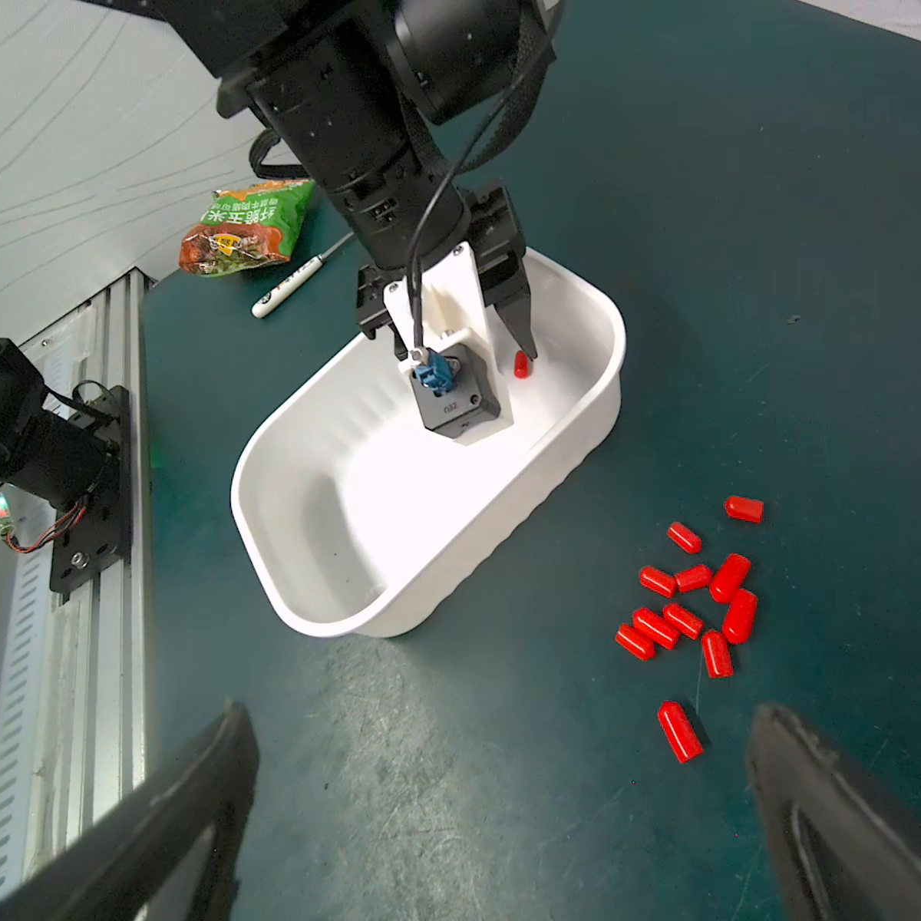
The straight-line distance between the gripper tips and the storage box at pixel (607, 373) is 0.221 m.
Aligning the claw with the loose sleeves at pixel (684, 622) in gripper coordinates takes 0.099 m to the right and 0.109 m down.
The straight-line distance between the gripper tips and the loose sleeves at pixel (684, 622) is 0.206 m.
